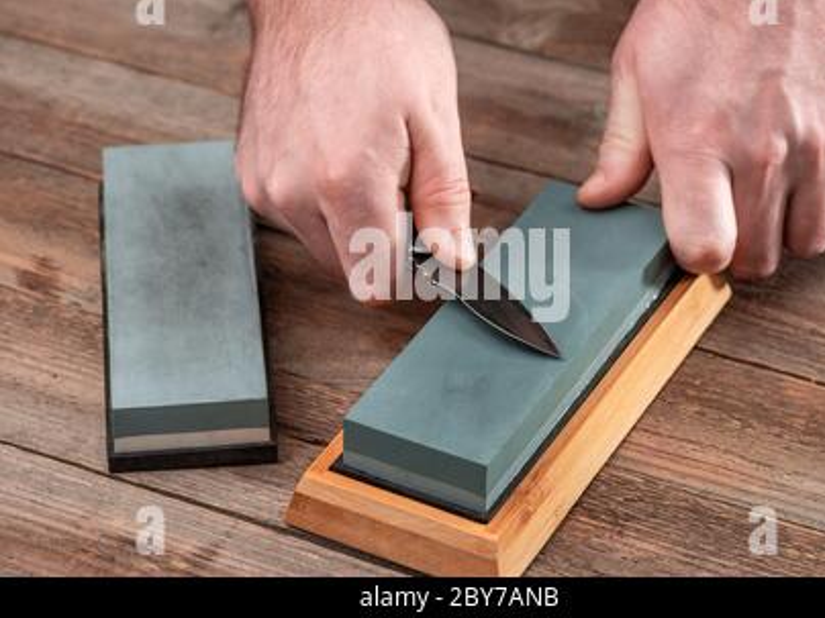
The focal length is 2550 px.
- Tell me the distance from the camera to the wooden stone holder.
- 97.0cm.
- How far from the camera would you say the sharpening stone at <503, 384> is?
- 97.1cm.
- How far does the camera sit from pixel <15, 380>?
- 103.7cm.
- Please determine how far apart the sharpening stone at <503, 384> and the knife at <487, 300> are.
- 4.5cm.
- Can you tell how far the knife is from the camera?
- 100.2cm.
